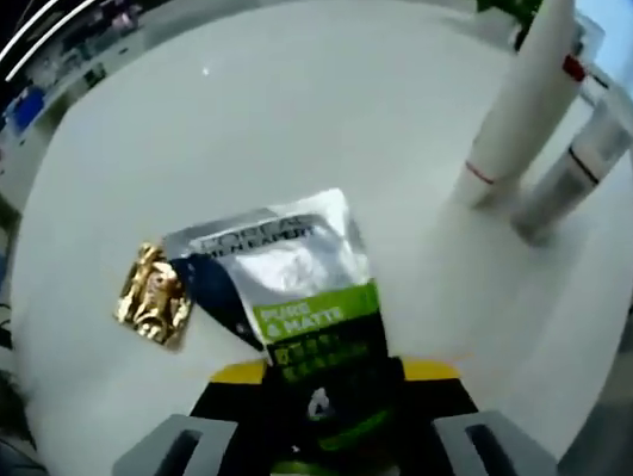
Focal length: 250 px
how far away is the spot at pixel (x=156, y=375) from the camera in this shot
=> 4.6 in
Does the white bench located at (x=277, y=103) lie farther from the camera than the spot at pixel (x=444, y=283)?
=> Yes
How far from the camera would you say the small gold packet located at (x=154, y=294) is?
=> 5.5 in
